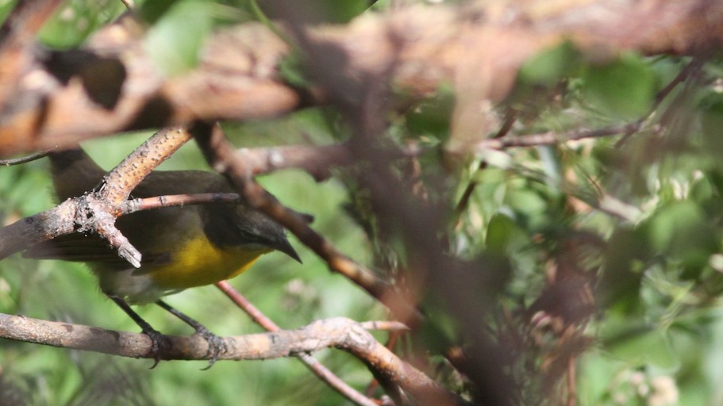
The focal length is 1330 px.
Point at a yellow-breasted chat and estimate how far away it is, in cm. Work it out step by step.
Location: (164, 236)
Opposite edges: (31, 247), (298, 255)
Size in the image = √((298 - 31)² + (255 - 247)²) = 267 px
Real size ≈ 14.4 cm
Depth = focal length × real size / size in the image = 1330 × 14.4 / 267 = 71.7 cm
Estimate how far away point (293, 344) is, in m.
0.516
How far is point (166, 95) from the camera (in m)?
0.337
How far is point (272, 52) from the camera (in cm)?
33.9
